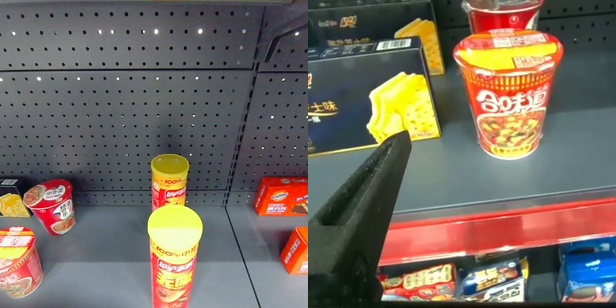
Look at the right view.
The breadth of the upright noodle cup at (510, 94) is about 8 centimetres.
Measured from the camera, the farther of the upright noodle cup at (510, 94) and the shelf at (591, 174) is the shelf.
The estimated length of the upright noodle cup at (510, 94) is 12 centimetres.
